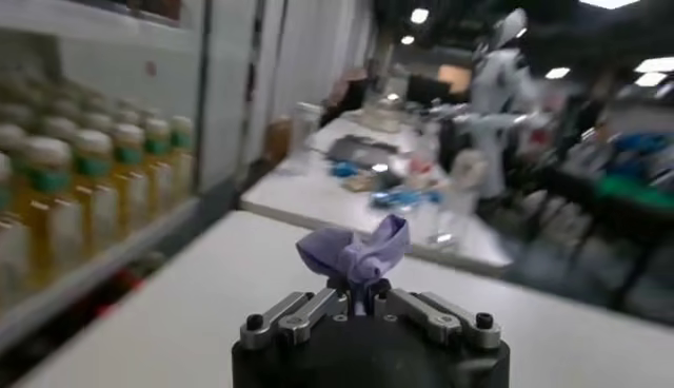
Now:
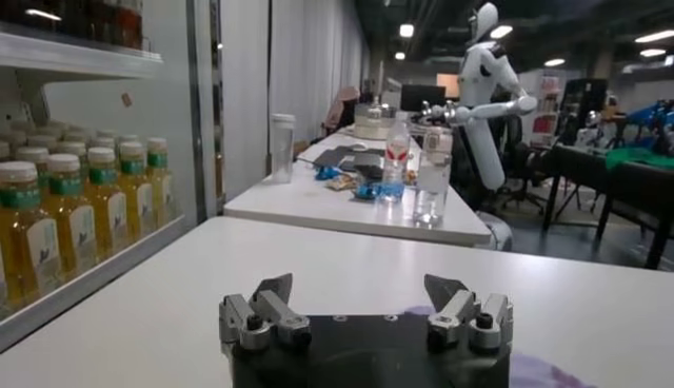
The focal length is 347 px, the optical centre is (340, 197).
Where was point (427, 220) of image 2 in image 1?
[447, 241]
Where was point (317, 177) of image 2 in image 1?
[332, 172]
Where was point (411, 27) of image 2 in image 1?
[424, 13]
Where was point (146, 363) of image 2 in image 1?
out of view
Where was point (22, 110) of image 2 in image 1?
[35, 62]
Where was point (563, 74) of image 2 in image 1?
[565, 85]
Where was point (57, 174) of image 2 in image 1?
[85, 153]
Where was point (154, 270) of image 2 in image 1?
[186, 272]
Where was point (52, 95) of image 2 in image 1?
[65, 47]
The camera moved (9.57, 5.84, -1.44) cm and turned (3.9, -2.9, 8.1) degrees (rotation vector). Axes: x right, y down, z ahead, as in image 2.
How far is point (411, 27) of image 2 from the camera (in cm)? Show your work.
Match in image 1: (424, 13)
Lens distortion: small
Without the rotation = (424, 13) rotated by (-3.9, 2.9, -8.1) degrees = (415, 29)
Parallax in x = 415 − 411 = 4 px, too small to triangulate
Estimated depth ≈ 498.6 cm
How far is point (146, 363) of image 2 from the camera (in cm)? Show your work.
Match in image 1: out of view, so can't triangulate
Estimated depth ≈ 32.7 cm
